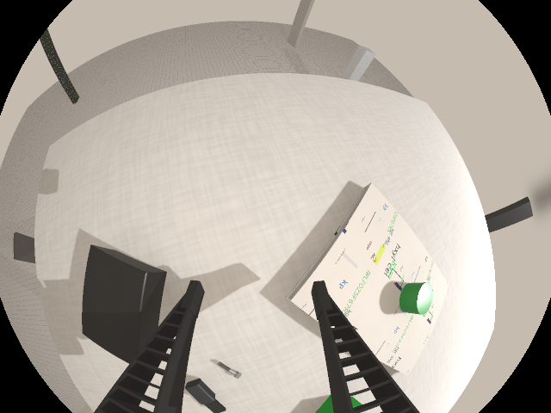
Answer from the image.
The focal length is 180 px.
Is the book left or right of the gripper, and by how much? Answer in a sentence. Compared with the fingertips, the book sits off to the side by 10.8 centimetres right.
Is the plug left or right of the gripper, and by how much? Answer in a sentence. In the left-right direction, the plug is displaced from the claw by 4.7 centimetres left.
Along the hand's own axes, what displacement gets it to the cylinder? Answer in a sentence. Expressed in the hand's own frame, the displacement to the cylinder is 14.6 centimetres right, 3.2 centimetres down and 1.3 centimetres back.
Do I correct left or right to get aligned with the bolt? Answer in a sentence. The side of the gripper that the bolt is on is the left.
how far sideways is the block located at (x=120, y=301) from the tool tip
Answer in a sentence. The left-right offset of the block located at (x=120, y=301) with respect to the end effector is 8.8 centimetres left.
